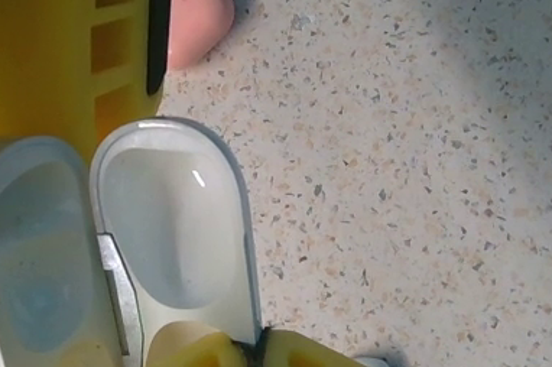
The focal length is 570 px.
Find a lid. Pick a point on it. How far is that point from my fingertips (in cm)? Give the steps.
Where the fingertips would meet: at (257, 363), depth ≈ 9.3 cm
Lid: at (172, 227), depth ≈ 8.1 cm
Ahead = object depth − fingertip depth = 8.1 − 9.3 = -1.2 cm
Right of the fingertips ≈ -1.2 cm
Down from the fingertips ≈ -2.4 cm
Total distance = √(ahead² + right² + down²) = √((-1.2)² + (-1.2)² + (-2.4)²) = 2.9 cm
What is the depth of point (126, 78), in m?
0.091
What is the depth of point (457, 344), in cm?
21.8
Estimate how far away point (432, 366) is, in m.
0.220
